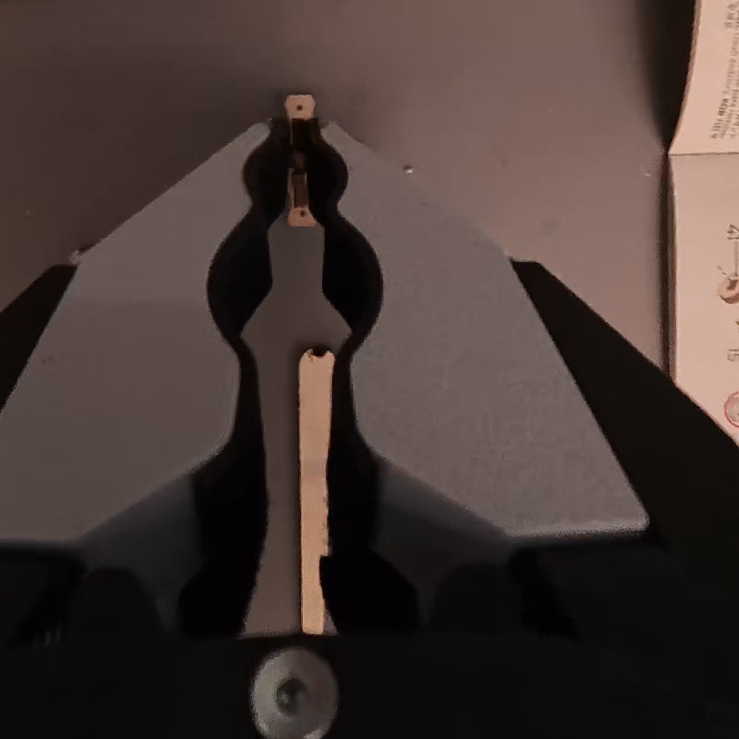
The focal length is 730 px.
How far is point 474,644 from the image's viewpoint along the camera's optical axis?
60 mm

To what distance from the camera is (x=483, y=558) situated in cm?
7.1

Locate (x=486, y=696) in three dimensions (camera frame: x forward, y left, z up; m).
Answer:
(0.058, -0.007, -0.021)

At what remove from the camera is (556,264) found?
0.553 feet

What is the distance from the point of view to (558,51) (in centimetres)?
15.4

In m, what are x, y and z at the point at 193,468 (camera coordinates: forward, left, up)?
(0.073, 0.017, -0.008)

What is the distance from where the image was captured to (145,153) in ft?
0.520

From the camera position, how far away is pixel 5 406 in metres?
0.076

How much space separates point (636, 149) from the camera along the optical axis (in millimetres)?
161

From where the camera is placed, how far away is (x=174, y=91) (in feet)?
0.507

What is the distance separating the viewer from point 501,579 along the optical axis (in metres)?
0.067
